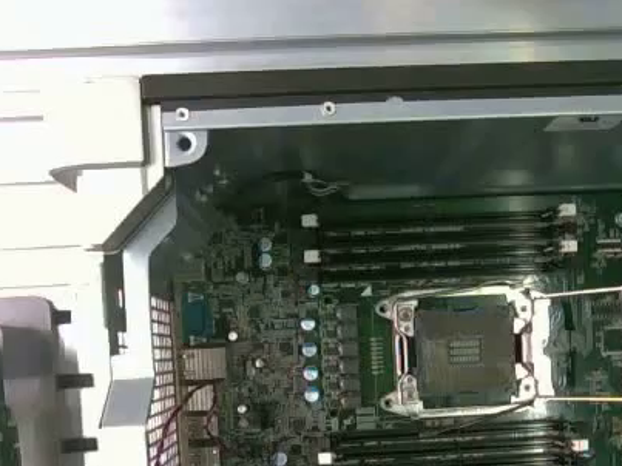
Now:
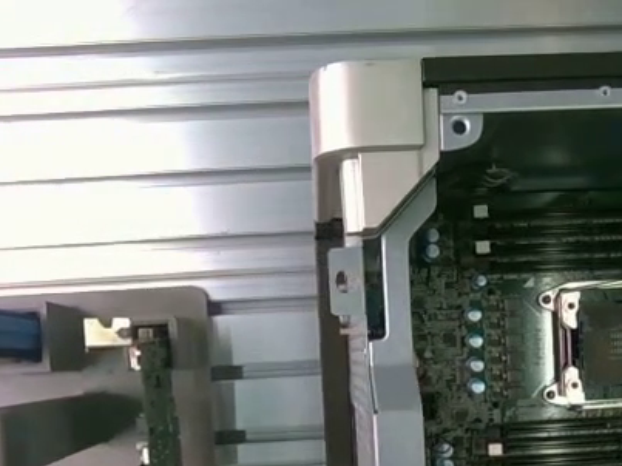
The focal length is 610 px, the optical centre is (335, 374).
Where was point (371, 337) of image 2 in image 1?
[113, 352]
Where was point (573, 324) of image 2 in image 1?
[409, 333]
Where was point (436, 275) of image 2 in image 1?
[272, 284]
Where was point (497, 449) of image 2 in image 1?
[327, 458]
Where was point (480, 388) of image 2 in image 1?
[314, 396]
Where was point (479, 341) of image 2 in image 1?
[312, 350]
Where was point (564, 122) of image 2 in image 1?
[308, 136]
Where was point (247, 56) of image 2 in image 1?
[90, 66]
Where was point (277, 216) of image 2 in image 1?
hidden
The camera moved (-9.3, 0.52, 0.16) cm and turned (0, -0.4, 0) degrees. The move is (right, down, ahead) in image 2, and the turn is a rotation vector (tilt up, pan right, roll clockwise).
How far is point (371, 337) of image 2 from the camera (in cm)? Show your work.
Match in image 1: (113, 352)
Lens distortion: small
With the camera's turn undone = (113, 352) rotated by (0, 0.4, 0) degrees = (118, 352)
Disparity in x = 118 - 371 = -253 px
Pixels from centre = 118 - 335 = -217 px
Depth = (focal length * move right - pixels from centre * move ahead) / disparity = (610 * (-9.3) - (-217) * 0.16) / (-253) = (-5673 - (-34.72)) / (-253) = -5638.28 / (-253) = 22.3 cm
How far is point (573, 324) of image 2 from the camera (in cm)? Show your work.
Match in image 1: (409, 333)
Lens distortion: small
With the camera's turn undone = (409, 333) rotated by (0, 0.4, 0) degrees = (413, 333)
Disparity in x = 413 - 573 = -160 px
Pixels from centre = 413 - 335 = 78 px
Depth = (focal length * move right - pixels from centre * move ahead) / disparity = (610 * (-9.3) - 78 * 0.16) / (-160) = (-5673 - 12.48) / (-160) = -5685.48 / (-160) = 35.5 cm
